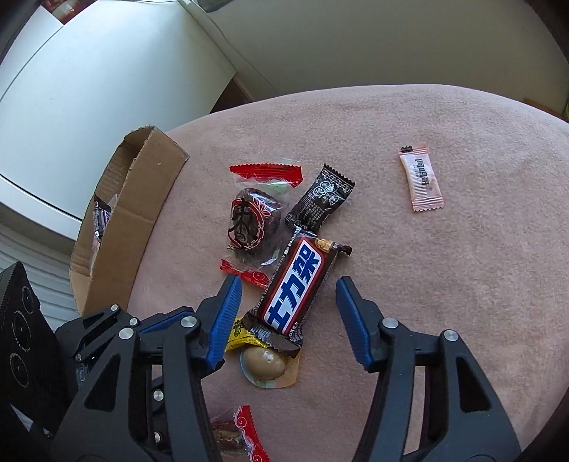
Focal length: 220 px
which nearer the surface at column 411, row 173 vs the surface at column 235, row 78: surface at column 411, row 173
the surface at column 212, row 278 camera distance (cm): 16.8
camera-to-surface at column 144, row 79 distance (cm): 34.5
